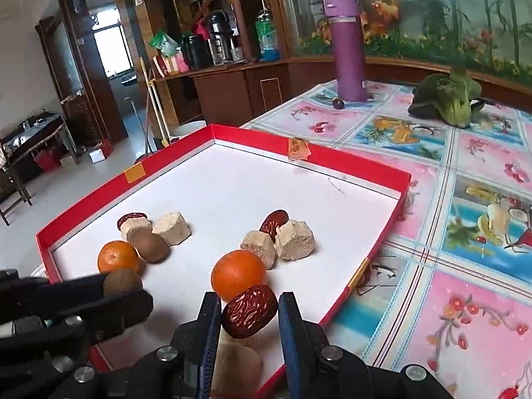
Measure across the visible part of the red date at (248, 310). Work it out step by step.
Actual span ≈ 1.9 cm
Endpoints: (237, 295), (262, 329)
Apparent span = √((262 - 237)² + (329 - 295)²) = 42 px
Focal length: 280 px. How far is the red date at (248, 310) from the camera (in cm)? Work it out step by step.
Depth = focal length · actual span / apparent span = 280 · 1.9 / 42 = 12.7 cm
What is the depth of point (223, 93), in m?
1.50
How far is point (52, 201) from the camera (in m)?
2.35
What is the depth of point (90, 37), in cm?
248.9
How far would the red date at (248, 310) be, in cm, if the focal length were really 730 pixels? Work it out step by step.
Depth = focal length · actual span / apparent span = 730 · 1.9 / 42 = 33.0 cm
